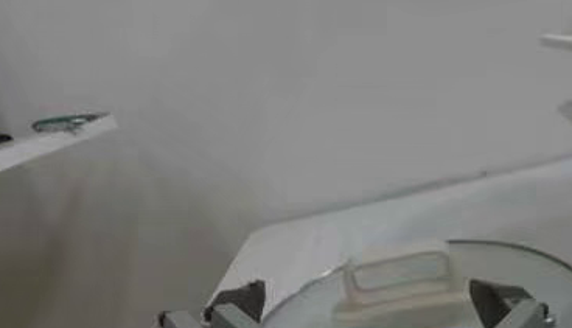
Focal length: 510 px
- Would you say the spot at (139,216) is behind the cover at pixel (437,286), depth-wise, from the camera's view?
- Yes.
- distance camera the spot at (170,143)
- Approx. 30.5 in.
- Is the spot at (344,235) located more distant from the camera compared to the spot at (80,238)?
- No.
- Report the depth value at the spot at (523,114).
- Approx. 25.8 in.
